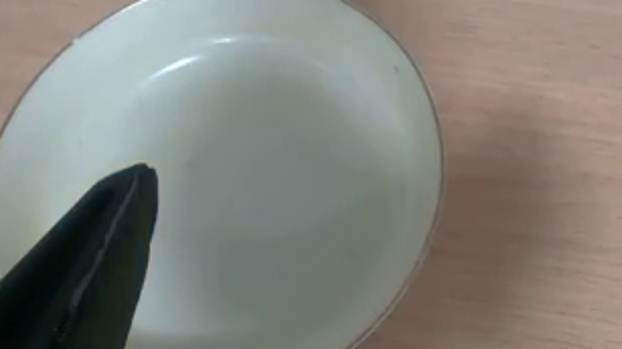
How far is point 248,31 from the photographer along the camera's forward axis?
0.24m

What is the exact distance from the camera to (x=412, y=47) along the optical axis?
24.0 centimetres

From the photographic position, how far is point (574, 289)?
187mm

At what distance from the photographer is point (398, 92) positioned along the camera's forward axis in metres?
0.23

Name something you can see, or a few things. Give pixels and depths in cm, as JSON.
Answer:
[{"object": "dish", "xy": [211, 191], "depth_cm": 21.9}]

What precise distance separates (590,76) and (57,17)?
20.3 centimetres

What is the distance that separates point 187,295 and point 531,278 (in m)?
0.10

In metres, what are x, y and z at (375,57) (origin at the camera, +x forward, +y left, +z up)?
(0.230, -0.023, 0.040)

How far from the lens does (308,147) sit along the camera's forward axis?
0.731 feet

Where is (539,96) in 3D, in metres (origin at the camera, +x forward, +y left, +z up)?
(0.223, -0.078, 0.027)

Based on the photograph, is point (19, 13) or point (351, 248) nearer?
point (351, 248)

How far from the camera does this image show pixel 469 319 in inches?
7.36

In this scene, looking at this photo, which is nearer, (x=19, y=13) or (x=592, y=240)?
(x=592, y=240)

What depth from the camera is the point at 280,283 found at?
7.81 inches

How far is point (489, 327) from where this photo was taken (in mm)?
185

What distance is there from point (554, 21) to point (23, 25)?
0.668 ft

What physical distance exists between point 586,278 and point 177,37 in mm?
160
